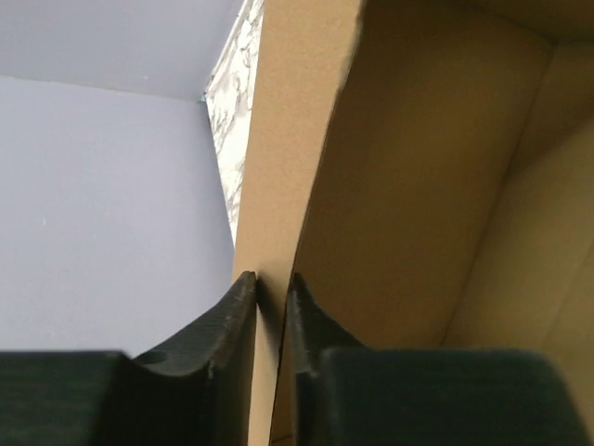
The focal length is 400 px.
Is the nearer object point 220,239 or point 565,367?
point 565,367

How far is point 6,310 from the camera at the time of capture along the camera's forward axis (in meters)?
0.49

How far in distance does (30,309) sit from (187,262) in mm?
220

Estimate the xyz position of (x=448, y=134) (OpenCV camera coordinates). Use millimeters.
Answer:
(78, -46, 208)

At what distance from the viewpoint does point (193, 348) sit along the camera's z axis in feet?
0.25

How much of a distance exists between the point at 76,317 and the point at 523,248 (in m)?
0.53

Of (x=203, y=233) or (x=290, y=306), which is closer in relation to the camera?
(x=290, y=306)

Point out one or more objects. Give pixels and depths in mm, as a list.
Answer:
- upright wall (285, 139): 126 mm

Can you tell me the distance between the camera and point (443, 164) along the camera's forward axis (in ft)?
0.70

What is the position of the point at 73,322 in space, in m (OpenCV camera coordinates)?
(-0.296, 0.132, 0.525)

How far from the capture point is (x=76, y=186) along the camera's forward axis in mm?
599

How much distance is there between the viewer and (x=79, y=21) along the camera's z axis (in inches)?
22.28

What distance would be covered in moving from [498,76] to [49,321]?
0.56m

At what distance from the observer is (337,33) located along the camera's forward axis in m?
0.10

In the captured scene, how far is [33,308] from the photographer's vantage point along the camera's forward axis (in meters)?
0.51

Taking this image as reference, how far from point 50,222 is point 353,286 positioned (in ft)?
1.68

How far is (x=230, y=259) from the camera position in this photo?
0.68 meters
